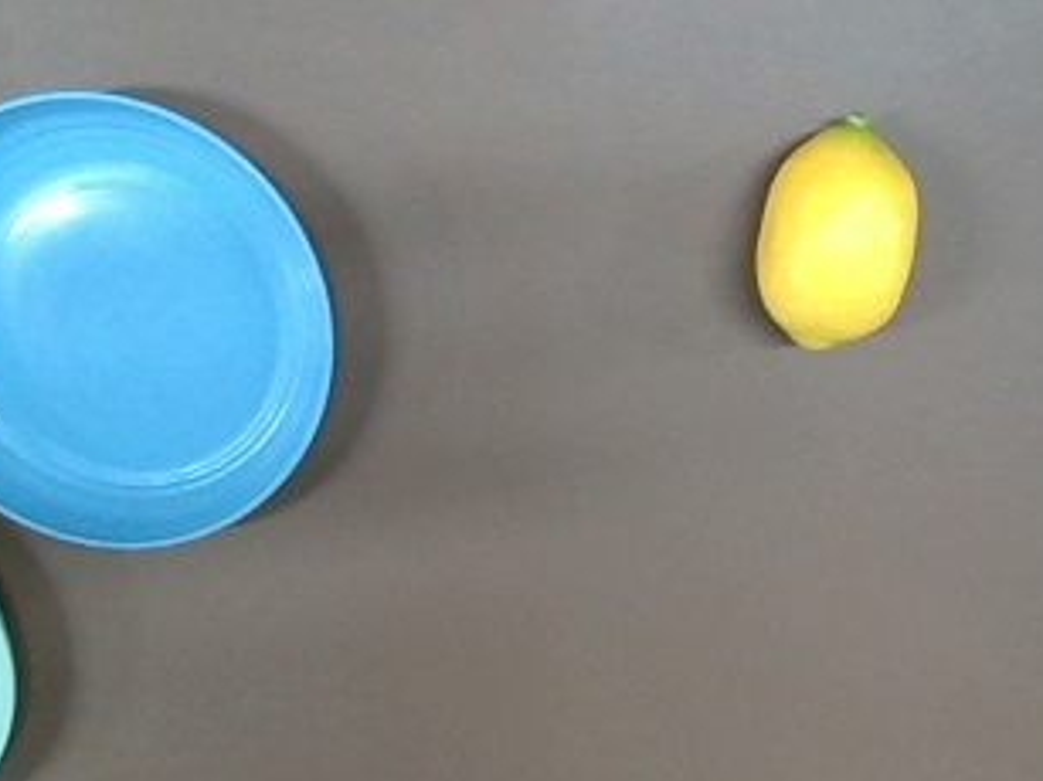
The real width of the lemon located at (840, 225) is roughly 0.059 metres.
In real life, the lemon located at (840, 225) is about 0.085 metres long.
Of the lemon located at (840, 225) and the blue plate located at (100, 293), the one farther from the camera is the blue plate.
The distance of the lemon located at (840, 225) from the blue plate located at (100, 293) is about 0.318 metres.
